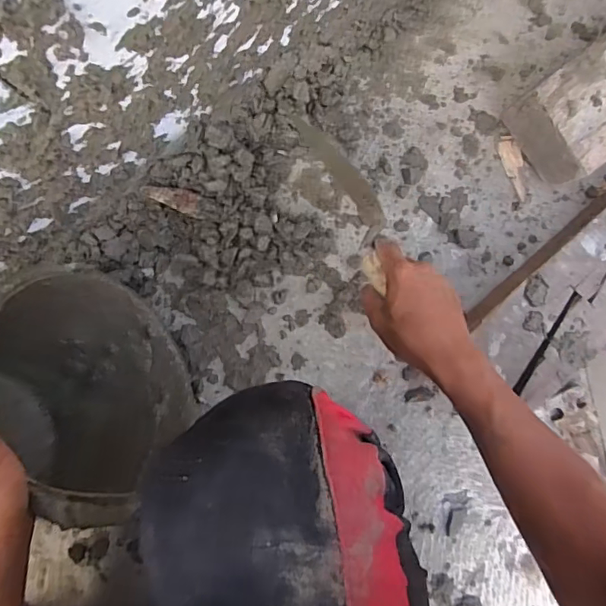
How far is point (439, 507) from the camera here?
0.659 metres

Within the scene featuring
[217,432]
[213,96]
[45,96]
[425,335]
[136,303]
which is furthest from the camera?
[136,303]

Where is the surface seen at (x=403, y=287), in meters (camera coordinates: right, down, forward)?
(0.095, -0.018, 0.464)

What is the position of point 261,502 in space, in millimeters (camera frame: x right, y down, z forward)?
(-18, 87, 239)

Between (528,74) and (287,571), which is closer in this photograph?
(287,571)

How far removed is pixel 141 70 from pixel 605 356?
60.5 centimetres

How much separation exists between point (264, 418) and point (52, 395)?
1.519 ft

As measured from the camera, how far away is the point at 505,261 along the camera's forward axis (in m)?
0.655

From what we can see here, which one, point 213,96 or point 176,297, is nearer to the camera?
point 213,96

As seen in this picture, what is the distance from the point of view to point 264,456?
248mm

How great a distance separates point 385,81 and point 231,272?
0.335 m

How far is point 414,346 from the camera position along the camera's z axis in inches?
17.76

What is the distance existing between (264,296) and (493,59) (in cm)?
45.6

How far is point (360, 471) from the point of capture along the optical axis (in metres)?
0.268

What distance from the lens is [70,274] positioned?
1.688 ft

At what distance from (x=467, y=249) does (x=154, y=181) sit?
1.360ft

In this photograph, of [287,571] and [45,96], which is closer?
[287,571]

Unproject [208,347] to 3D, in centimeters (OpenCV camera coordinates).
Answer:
(-11.6, 5.1, 64.4)

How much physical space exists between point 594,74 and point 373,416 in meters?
0.501

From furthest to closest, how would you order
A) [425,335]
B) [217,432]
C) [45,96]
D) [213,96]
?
[213,96]
[425,335]
[45,96]
[217,432]

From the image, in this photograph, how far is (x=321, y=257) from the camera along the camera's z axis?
646 millimetres

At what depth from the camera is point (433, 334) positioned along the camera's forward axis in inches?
17.67

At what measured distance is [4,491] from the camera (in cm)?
35.9
